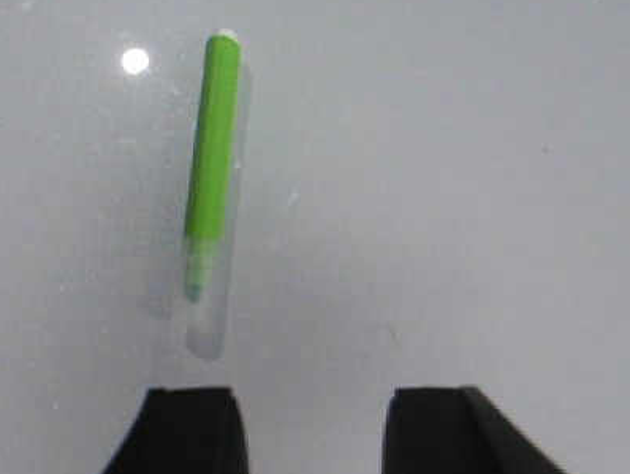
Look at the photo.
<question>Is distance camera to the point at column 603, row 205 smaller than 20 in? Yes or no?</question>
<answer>Yes</answer>
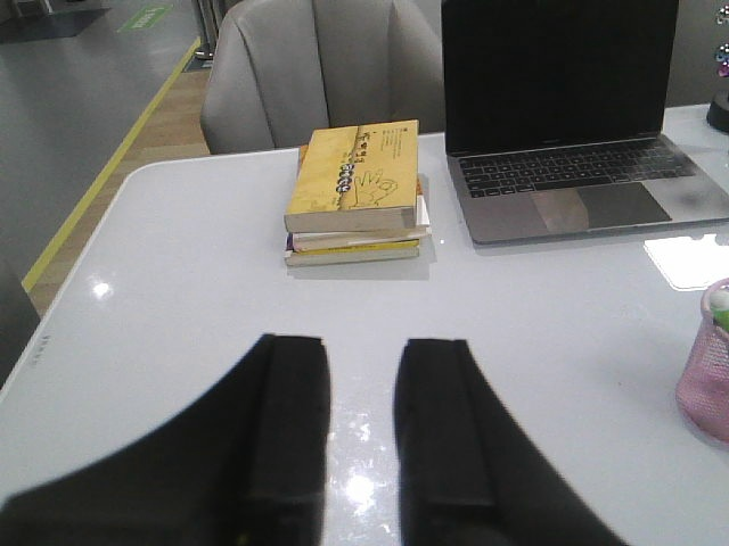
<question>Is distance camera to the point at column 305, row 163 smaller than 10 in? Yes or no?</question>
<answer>No</answer>
